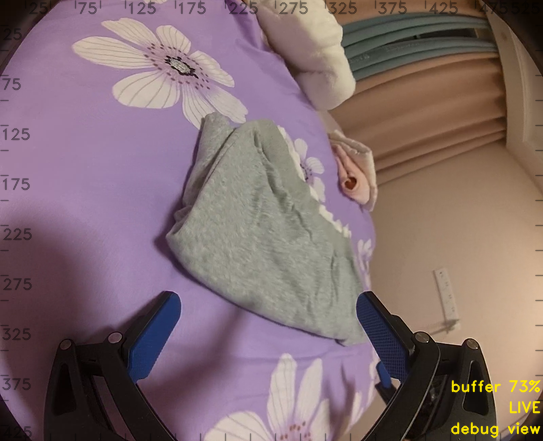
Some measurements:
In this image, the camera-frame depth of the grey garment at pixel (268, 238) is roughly 19.4 centimeters.
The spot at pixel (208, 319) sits 12.0 centimeters from the camera.
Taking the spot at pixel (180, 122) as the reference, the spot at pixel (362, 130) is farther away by 109.1 centimeters.
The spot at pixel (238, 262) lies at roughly 14.8 centimeters from the camera.
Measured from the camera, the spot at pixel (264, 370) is 14.3 centimeters away.
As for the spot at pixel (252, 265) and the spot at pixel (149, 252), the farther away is the spot at pixel (252, 265).
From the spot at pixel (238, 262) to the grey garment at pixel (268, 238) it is 5.3 centimeters.
